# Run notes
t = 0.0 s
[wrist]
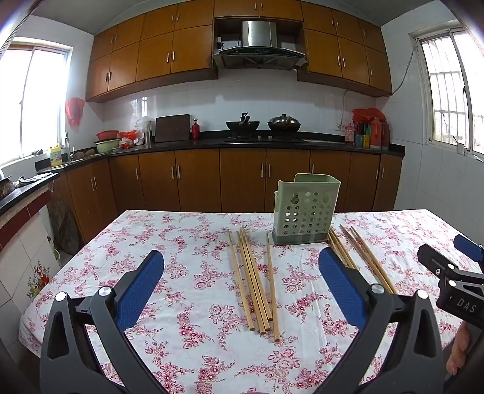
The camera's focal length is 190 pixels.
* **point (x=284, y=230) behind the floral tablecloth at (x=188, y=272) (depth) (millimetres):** 72
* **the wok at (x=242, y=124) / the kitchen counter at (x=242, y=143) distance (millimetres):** 188
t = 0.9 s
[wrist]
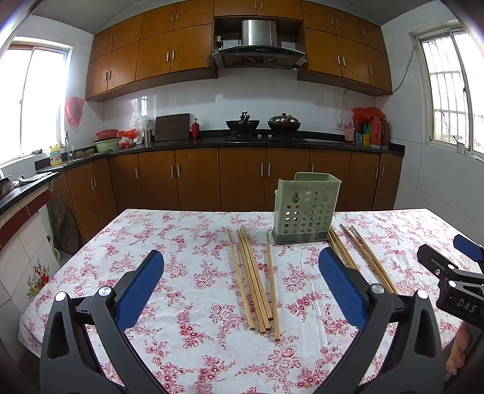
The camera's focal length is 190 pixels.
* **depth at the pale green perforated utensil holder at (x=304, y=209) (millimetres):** 346
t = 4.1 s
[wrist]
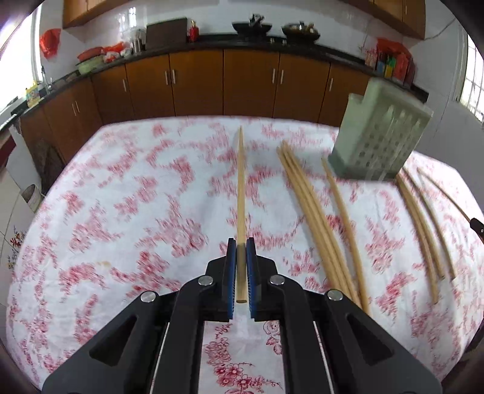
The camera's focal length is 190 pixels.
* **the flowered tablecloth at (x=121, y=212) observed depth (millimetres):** 169
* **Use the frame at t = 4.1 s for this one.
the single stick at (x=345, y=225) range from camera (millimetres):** 172
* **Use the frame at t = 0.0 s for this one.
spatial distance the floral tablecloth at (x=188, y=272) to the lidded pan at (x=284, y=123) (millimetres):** 1498
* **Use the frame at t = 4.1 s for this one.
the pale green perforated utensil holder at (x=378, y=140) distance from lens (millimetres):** 174
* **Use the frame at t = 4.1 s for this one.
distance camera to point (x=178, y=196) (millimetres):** 191
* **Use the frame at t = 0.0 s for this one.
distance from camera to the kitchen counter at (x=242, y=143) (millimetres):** 1405
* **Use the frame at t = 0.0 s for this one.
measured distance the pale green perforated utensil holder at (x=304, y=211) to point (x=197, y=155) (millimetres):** 1224
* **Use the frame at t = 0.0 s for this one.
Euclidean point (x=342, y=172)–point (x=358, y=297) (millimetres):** 1636
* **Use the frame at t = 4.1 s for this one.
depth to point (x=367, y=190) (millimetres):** 212
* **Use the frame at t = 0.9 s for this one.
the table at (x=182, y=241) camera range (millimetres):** 378
